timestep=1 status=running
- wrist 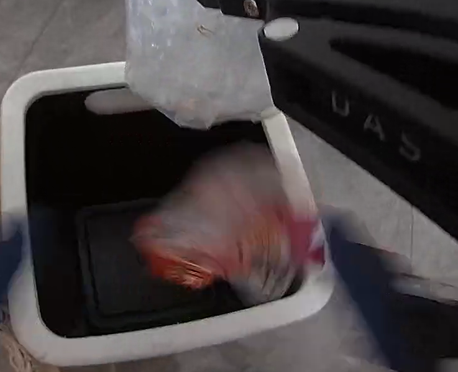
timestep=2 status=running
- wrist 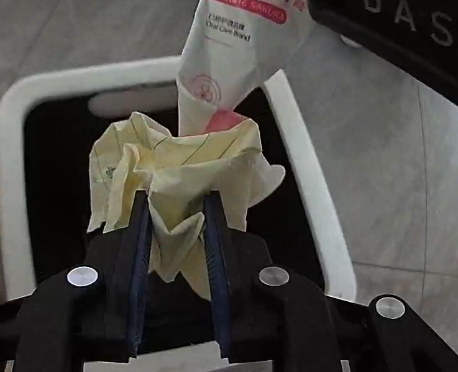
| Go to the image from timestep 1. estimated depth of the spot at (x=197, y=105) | 13.2 cm |
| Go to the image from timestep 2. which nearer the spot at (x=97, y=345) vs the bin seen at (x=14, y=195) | the spot at (x=97, y=345) |
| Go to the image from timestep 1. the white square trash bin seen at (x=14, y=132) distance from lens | 23.0 cm |
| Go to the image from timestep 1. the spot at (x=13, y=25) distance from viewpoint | 58.4 cm |
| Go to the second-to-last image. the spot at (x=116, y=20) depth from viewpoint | 63.5 cm |
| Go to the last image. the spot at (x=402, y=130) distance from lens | 66.2 cm |
